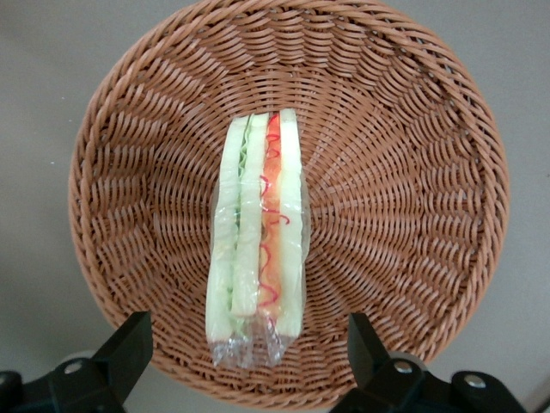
So how far away from us is the basket at (404, 171) in this picture (cm)? Round it. If something is missing from the image, reply "absent". -> 26 cm
How far apart are the sandwich at (258, 232) and point (412, 341) in real space, point to point (cm)? Round it. If something is missing from the image, reply "absent". -> 15 cm
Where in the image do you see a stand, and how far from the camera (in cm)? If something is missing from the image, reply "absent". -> absent
